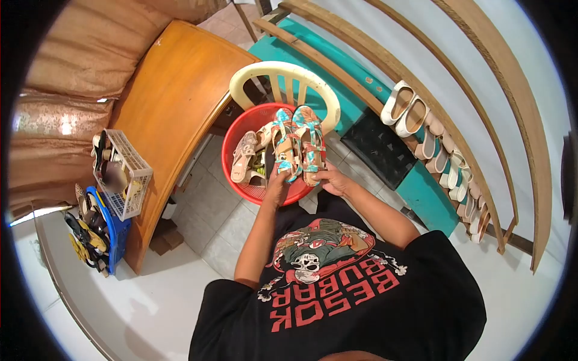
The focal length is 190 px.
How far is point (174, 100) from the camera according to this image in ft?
2.149

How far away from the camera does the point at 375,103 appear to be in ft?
1.866

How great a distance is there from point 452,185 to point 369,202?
41.0 centimetres

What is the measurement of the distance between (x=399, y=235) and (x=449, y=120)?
1.083 feet

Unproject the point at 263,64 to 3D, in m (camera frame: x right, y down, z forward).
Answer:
(-0.104, -0.390, 0.543)

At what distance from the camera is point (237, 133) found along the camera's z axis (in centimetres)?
80.6

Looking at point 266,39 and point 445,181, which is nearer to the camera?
point 445,181

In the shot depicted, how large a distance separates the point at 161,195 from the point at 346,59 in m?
1.120

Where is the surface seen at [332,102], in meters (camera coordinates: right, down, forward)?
(0.129, -0.251, 0.566)

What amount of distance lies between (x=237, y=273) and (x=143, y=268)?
1146 millimetres

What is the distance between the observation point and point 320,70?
0.744 metres

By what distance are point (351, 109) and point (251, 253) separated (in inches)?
27.33

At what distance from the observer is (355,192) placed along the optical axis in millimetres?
485

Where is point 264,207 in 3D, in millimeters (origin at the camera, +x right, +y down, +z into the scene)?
(-80, 82, 506)

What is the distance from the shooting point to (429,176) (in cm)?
76.1

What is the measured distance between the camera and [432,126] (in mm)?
532

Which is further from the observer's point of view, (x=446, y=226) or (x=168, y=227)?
(x=168, y=227)

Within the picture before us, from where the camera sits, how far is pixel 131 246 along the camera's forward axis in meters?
0.779

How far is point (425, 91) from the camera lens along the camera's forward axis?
0.337m

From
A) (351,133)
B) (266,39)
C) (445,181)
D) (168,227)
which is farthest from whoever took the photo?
(168,227)

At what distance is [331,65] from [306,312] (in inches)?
27.41

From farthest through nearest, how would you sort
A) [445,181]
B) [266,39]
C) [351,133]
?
1. [351,133]
2. [266,39]
3. [445,181]
